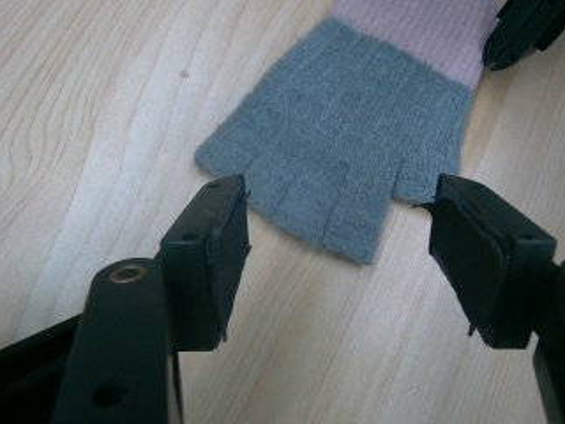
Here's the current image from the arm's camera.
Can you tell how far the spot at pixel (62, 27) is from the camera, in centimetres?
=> It's roughly 19.7 centimetres from the lens.
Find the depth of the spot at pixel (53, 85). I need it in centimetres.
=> Around 19.0 centimetres.
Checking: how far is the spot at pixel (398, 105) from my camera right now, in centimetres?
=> It's 19.2 centimetres away.
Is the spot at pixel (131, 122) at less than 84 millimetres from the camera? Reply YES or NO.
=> NO.
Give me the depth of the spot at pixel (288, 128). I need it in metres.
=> Close to 0.188 metres.
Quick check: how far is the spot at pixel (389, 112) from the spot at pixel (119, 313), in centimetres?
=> It comes to 16.3 centimetres.
